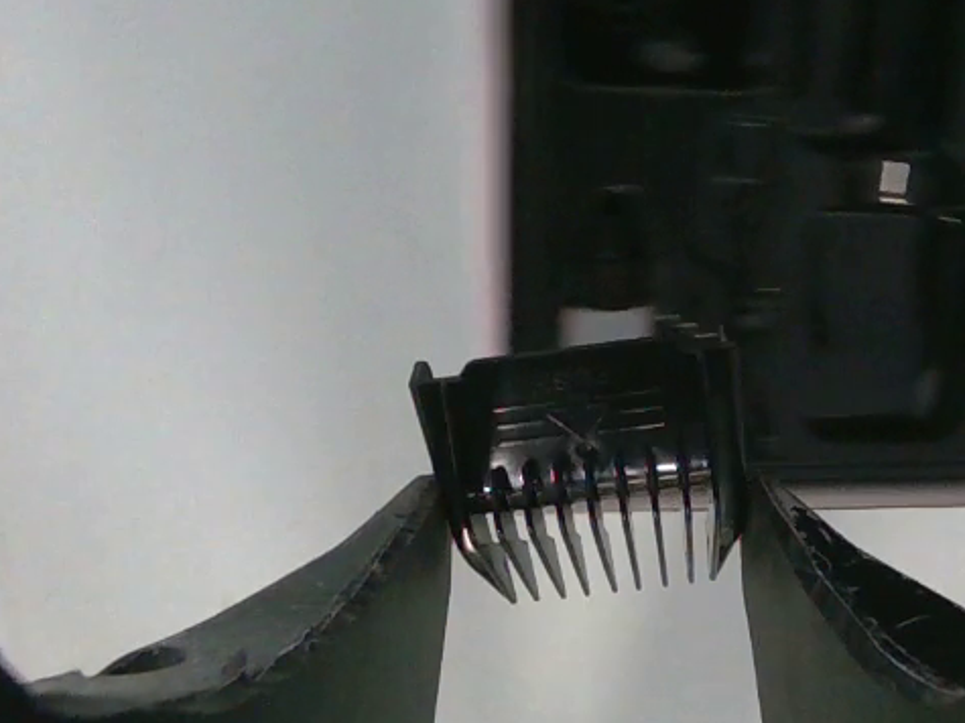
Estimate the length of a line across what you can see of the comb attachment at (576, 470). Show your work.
Physical size ≈ 4.7 cm
Opposite edges: (441, 487), (740, 451)
Size in the image = √((740 - 441)² + (487 - 451)²) = 301 px
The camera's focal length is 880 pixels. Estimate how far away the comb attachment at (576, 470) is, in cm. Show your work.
Distance = focal length · physical size / size in the image = 880 · 4.7 / 301 = 13.7 cm
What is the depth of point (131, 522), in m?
0.270
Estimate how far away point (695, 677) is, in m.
0.308
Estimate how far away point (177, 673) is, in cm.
6.7
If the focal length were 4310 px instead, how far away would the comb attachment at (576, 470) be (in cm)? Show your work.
Distance = focal length · physical size / size in the image = 4310 · 4.7 / 301 = 67.3 cm
